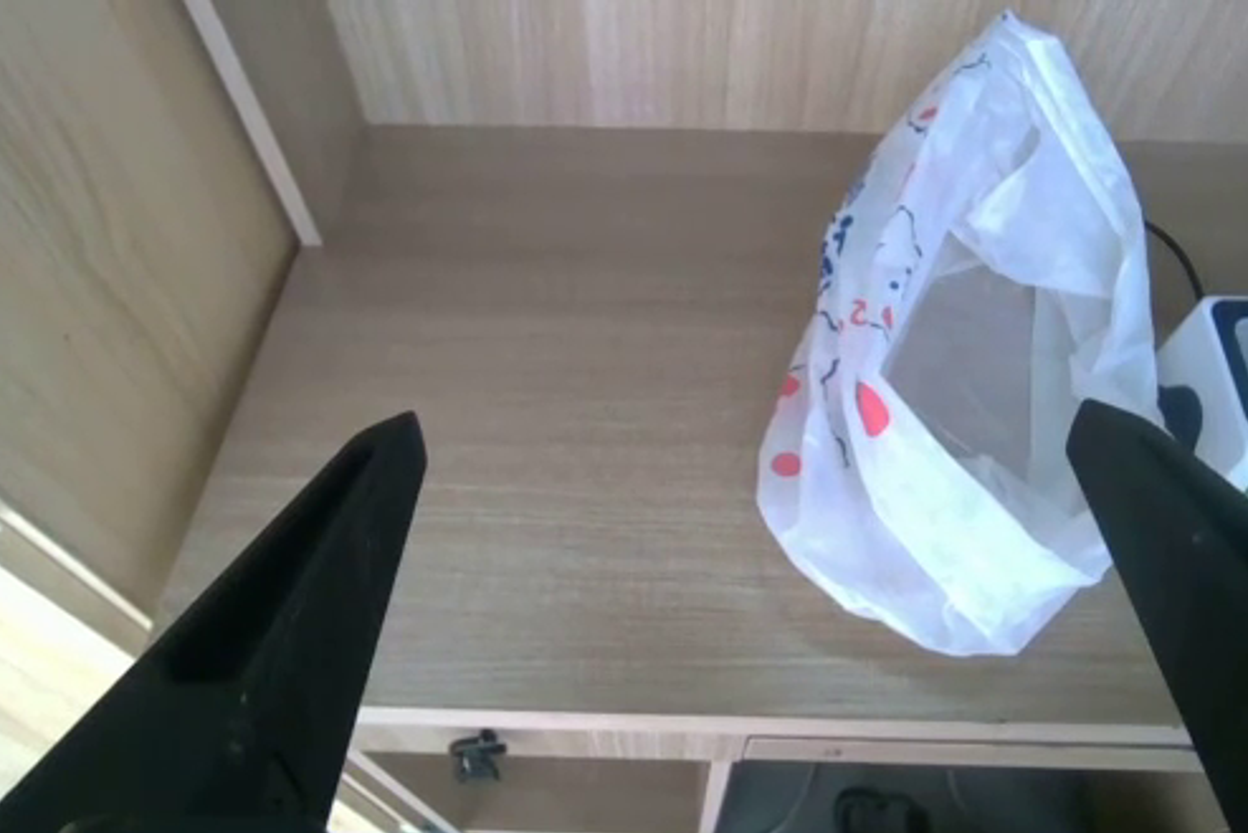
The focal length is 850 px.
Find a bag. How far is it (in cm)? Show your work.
Pixel: (978, 327)
Opposite edges: (817, 286), (1155, 386)
Apparent span = √((1155 - 817)² + (386 - 286)²) = 352 px
Physical span ≈ 20.2 cm
Distance from the camera = focal length · physical span / apparent span = 850 · 20.2 / 352 = 48.8 cm
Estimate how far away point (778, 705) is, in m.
0.404
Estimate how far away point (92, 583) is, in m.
0.430
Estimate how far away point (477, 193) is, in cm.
60.9
